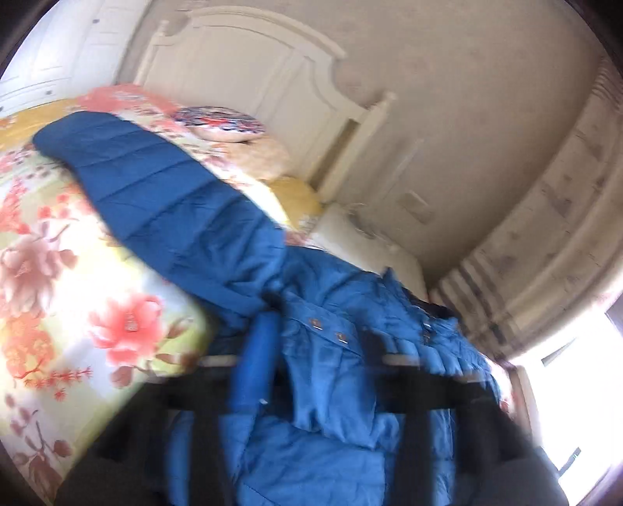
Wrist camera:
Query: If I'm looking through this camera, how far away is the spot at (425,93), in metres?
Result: about 0.747 m
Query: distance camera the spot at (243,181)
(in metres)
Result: about 0.382 m
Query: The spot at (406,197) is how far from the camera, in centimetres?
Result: about 98.9 cm
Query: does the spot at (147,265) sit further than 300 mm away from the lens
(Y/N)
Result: N
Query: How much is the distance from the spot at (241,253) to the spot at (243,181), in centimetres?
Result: about 18.8 cm
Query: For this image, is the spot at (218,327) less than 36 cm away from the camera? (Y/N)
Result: Y
